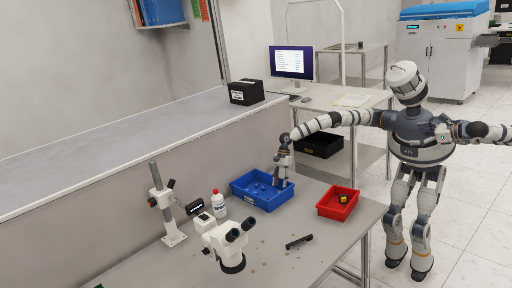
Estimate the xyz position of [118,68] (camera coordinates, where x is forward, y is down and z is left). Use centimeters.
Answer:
(338.1, -77.8, 141.7)

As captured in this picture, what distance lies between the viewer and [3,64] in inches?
107.77

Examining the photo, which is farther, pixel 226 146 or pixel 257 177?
pixel 257 177

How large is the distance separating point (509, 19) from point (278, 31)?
268.63 inches

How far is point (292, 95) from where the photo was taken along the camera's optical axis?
2.927 metres

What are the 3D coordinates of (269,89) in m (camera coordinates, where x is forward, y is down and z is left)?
(3.305, -0.549, -0.136)

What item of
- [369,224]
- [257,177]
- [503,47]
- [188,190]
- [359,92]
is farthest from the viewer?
[503,47]

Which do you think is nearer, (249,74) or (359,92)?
(359,92)

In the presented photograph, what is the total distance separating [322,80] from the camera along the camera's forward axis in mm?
5828

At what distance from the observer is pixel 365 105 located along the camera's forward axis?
8.227 feet

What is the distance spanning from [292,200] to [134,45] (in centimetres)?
264.4

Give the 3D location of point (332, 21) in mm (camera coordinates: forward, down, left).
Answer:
(5664, -2116, -1321)

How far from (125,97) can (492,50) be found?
526.9cm

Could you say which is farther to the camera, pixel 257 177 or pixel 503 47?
pixel 503 47

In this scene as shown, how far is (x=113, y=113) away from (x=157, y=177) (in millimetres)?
2385

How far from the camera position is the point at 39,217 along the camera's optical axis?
1182mm

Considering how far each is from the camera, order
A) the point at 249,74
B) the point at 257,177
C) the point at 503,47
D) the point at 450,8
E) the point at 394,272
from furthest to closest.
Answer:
the point at 503,47
the point at 450,8
the point at 249,74
the point at 394,272
the point at 257,177

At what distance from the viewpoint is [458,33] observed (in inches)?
163.64

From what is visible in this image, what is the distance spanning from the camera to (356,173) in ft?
8.431

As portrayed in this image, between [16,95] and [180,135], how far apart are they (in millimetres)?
2157

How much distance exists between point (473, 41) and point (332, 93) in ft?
8.477

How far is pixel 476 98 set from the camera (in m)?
4.660

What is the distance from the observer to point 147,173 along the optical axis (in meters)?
1.440
